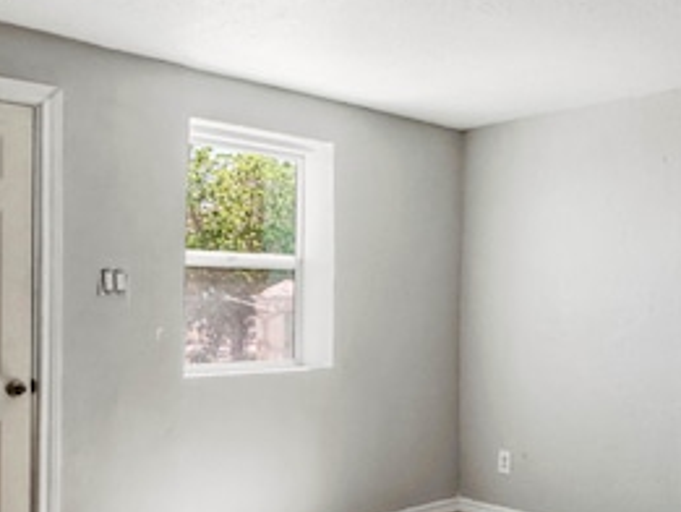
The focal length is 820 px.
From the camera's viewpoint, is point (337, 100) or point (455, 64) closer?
point (455, 64)

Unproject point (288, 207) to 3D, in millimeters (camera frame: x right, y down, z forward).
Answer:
(-251, -248, 4501)

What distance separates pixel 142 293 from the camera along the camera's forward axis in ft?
12.4

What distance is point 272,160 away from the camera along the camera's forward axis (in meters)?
4.46

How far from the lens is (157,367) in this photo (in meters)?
3.81

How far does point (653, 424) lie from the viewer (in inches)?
153

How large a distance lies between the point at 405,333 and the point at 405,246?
1.62 ft

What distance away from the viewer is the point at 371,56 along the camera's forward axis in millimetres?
3661

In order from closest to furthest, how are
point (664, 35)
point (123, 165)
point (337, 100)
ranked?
1. point (664, 35)
2. point (123, 165)
3. point (337, 100)

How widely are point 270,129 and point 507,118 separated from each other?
1.38 meters

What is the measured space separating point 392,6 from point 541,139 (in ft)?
5.81

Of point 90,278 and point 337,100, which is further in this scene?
point 337,100

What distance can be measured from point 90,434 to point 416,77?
2140 mm

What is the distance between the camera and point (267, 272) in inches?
174

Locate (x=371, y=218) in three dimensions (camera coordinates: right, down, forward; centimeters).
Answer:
(19, -20, 459)

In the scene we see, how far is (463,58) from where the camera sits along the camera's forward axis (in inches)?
142

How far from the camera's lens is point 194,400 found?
3.90 meters

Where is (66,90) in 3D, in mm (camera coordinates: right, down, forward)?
(-1083, -664, 3638)

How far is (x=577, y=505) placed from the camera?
4.21 metres

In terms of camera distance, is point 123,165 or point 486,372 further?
point 486,372

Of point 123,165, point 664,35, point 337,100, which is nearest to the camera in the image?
point 664,35

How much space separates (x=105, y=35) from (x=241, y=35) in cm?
55

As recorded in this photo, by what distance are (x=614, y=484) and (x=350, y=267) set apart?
5.91 feet
